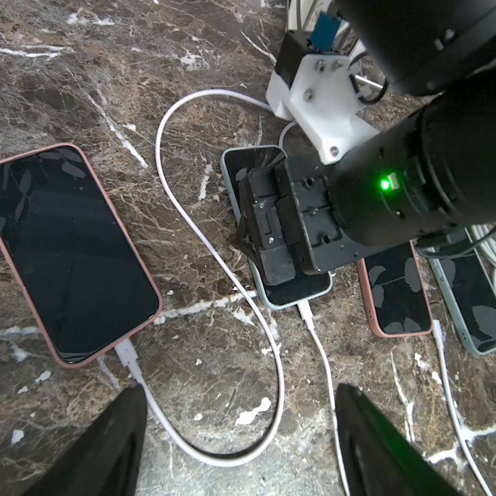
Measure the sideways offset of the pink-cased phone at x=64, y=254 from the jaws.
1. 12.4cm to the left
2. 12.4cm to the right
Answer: 1
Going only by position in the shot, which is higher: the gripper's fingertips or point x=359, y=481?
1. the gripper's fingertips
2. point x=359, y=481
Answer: 1
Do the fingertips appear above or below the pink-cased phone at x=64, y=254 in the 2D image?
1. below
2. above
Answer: 1
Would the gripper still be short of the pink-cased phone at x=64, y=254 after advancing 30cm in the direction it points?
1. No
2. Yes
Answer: 1
